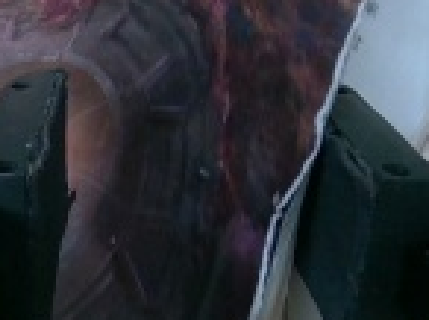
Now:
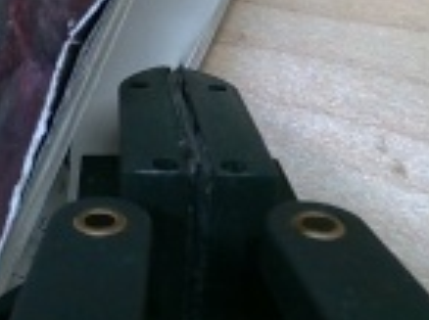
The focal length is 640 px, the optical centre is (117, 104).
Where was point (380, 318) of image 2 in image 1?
on the gripper
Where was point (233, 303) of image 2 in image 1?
on the gripper
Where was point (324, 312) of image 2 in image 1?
on the gripper
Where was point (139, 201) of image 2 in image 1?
on the gripper
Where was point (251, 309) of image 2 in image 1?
on the gripper
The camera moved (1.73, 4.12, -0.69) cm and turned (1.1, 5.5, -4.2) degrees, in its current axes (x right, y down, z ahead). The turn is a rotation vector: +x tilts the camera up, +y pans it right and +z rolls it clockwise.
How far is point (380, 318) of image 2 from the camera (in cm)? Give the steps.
Match in image 1: it moves with the camera, so can't triangulate
Depth by eye ≈ 5.7 cm
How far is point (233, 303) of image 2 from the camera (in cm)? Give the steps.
Match in image 1: it moves with the camera, so can't triangulate
Depth by eye ≈ 7.9 cm
